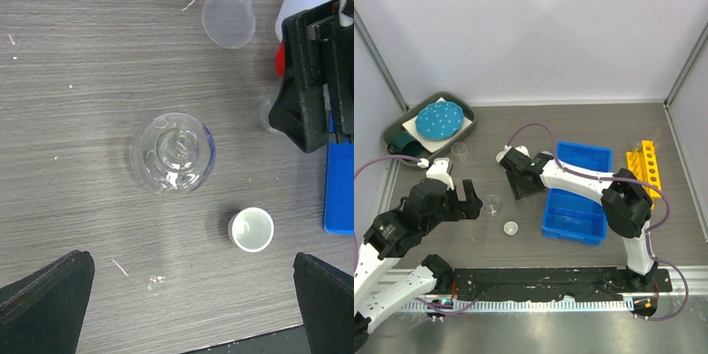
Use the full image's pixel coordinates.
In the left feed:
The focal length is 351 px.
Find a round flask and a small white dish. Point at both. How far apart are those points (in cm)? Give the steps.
Round flask: at (173, 153), depth ≈ 30.9 cm
Small white dish: at (251, 228), depth ≈ 36.6 cm
Difference across the image ≈ 10.3 cm
Depth difference = 36.6 − 30.9 = 5.7 cm
Total distance = √(difference across the image² + depth difference²) = √(10.3² + 5.7²) = 11.8 cm
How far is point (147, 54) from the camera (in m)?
0.365
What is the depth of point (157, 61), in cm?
36.8
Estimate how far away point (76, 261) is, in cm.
12.9
